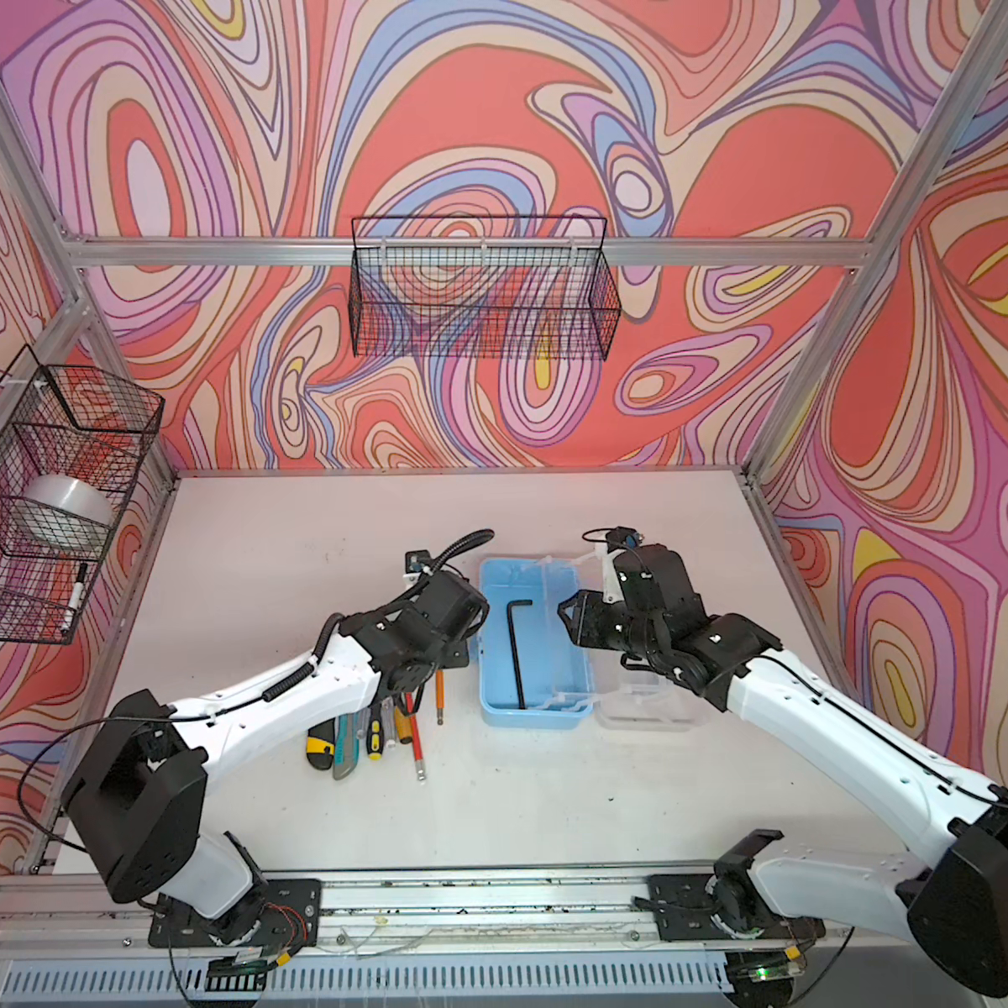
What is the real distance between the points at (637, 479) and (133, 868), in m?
1.104
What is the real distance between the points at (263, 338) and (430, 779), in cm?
76.3
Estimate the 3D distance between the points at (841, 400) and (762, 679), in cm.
74.5
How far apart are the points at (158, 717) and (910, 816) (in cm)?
55.0
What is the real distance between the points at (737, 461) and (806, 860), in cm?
87.9
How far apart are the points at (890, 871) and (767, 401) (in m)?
0.885
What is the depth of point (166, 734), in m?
0.467
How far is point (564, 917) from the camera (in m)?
0.755
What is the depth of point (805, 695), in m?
0.511
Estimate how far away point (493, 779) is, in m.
0.858
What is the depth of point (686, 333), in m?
1.050
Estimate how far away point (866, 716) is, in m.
0.488
